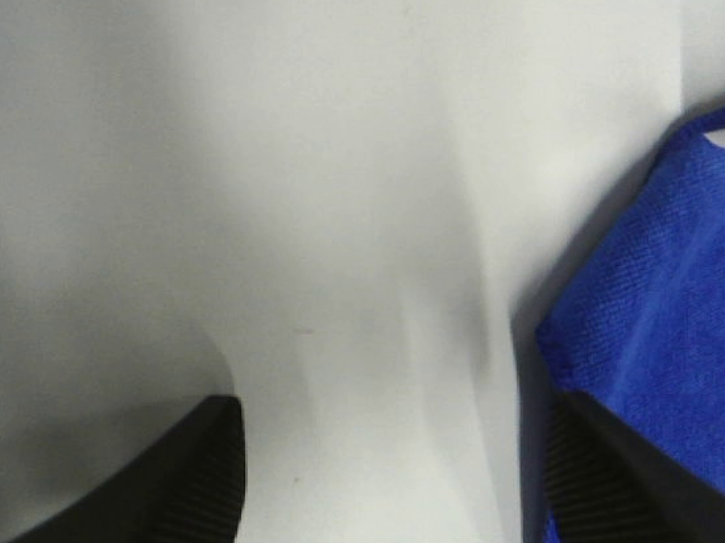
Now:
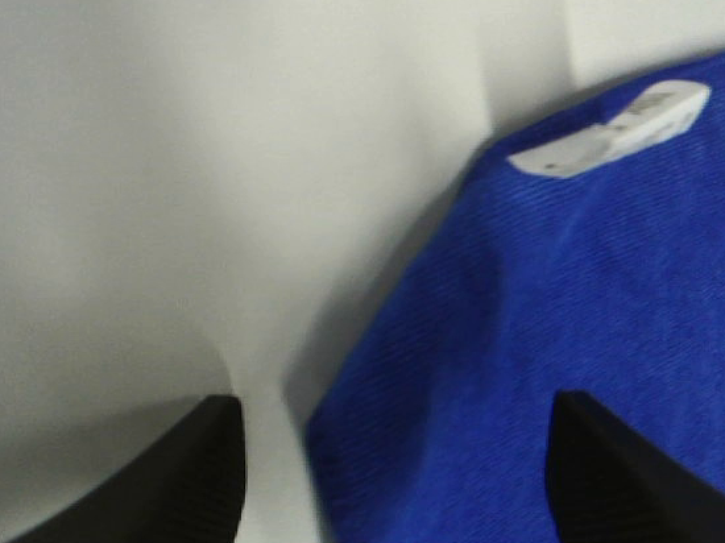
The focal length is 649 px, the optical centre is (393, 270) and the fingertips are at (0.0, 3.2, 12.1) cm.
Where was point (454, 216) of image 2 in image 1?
[661, 179]
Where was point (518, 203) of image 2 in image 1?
[714, 173]
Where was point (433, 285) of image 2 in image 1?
[650, 232]
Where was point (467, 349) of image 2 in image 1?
[661, 293]
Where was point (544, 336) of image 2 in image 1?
[701, 296]
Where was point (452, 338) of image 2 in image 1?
[656, 280]
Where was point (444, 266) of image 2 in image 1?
[658, 219]
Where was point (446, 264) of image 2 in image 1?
[659, 217]
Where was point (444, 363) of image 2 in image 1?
[650, 300]
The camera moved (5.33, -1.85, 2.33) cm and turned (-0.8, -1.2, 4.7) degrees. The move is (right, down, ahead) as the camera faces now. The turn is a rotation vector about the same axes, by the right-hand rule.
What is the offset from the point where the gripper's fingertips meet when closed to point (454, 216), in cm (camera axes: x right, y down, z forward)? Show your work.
Match in image 1: (661, 179)
Lens distortion: small
With the camera's turn undone = (661, 179) rotated by (0.8, 1.2, -4.7) degrees = (669, 146)
Disparity in x = 669 - 454 = 215 px
Pixels from centre = 669 - 393 = 276 px
Depth = (focal length * move right - pixels from centre * move ahead) / disparity = (649 * 5.33 - 276 * 2.33) / 215 = (3459.17 - 643.08) / 215 = 2816.09 / 215 = 13.1 cm
Right of the camera = (x - centre x) * depth / focal length = (454 - 393) * 13.1 / 649 = 1.2 cm
Down from the camera = (y - centre y) * depth / focal length = (216 - 270) * 13.1 / 649 = -1.1 cm
Offset = (right, down, depth) - fingertips = (1.2, -1.1, 13.1) - (0.0, 3.2, 12.1) = (1.2, -4.3, 1.0) cm
Would closing now pinch that exact spot? no
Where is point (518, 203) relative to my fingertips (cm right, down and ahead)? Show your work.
Match in image 1: (714, 173)
Lens distortion: small
With the camera's turn undone = (714, 173) rotated by (0.8, 1.2, -4.7) degrees = (722, 136)
Disparity in x = 722 - 518 = 204 px
Pixels from centre = 722 - 393 = 329 px
Depth = (focal length * move right - pixels from centre * move ahead) / disparity = (649 * 5.33 - 329 * 2.33) / 204 = (3459.17 - 766.57) / 204 = 2692.6 / 204 = 13.2 cm
Right of the camera = (x - centre x) * depth / focal length = (518 - 393) * 13.2 / 649 = 2.5 cm
Down from the camera = (y - centre y) * depth / focal length = (203 - 270) * 13.2 / 649 = -1.4 cm
Offset = (right, down, depth) - fingertips = (2.5, -1.4, 13.2) - (0.0, 3.2, 12.1) = (2.5, -4.6, 1.1) cm
Would closing now pinch that exact spot? no
